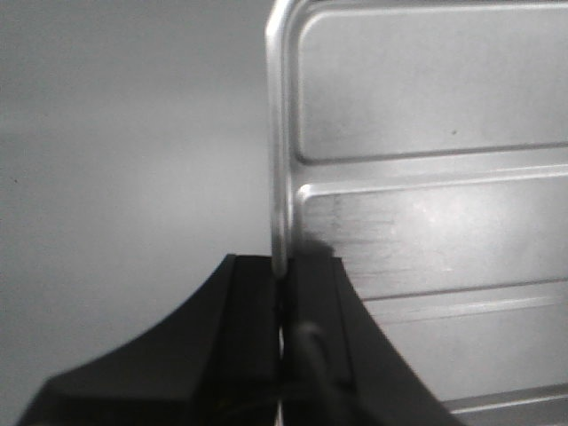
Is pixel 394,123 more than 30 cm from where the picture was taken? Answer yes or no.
No
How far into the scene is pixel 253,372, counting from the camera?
7 cm
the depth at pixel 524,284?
14 cm
